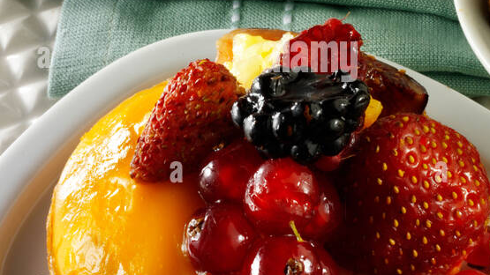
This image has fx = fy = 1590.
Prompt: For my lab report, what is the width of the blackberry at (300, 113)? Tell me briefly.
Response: Close to 1.8 centimetres.

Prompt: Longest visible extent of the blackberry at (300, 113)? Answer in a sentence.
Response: I'd guess 2.6 centimetres.

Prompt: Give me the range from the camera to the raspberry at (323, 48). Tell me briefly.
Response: Close to 33.0 centimetres.

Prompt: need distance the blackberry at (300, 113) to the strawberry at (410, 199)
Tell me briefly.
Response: roughly 3.0 centimetres

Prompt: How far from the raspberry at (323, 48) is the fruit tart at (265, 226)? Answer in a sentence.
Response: The distance is about 4.0 centimetres.

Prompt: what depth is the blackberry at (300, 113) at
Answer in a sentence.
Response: I'd say 31.2 centimetres.

